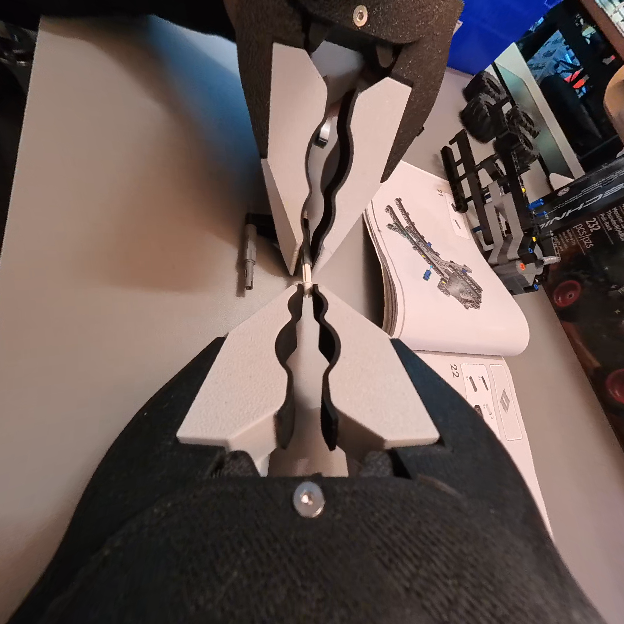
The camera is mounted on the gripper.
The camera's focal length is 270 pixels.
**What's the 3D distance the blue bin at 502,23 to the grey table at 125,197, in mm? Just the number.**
508

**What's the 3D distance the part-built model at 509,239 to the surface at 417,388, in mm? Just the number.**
250

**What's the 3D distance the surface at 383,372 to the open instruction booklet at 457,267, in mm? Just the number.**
178

